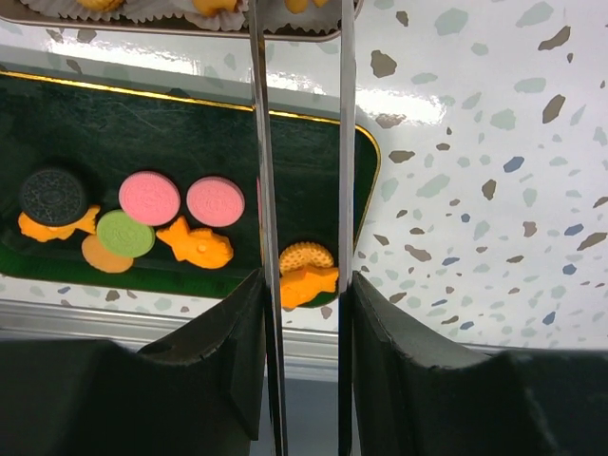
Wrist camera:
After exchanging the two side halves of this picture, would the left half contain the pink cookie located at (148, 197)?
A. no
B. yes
A
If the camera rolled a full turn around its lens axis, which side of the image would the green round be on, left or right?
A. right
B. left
B
